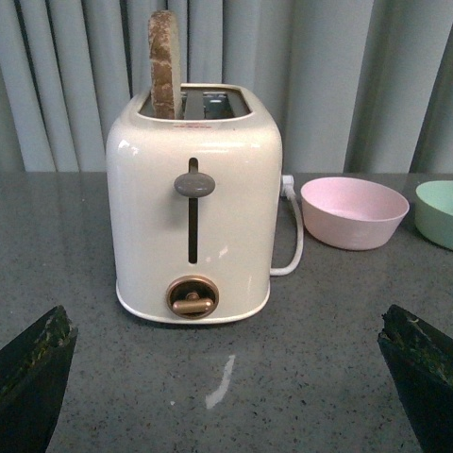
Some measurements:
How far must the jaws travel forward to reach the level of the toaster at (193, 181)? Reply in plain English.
12.6 cm in the pointing direction.

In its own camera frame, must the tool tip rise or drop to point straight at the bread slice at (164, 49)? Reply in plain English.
Go up.

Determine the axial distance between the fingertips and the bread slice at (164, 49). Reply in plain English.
I'd say 23.7 cm.

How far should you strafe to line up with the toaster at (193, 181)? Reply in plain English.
About 0.6 cm to the left.

